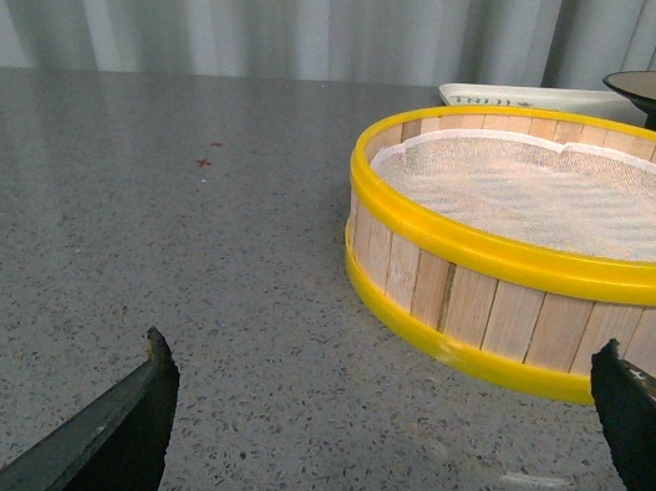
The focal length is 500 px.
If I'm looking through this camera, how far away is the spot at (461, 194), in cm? Approx. 31.9 cm.
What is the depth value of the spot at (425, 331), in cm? Approx. 22.3 cm.
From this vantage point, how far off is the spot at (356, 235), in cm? Approx. 25.9 cm.
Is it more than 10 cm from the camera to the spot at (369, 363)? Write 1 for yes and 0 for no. 1
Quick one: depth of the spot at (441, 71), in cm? Approx. 71.9 cm.
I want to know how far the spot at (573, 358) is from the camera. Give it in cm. Approx. 19.4 cm.
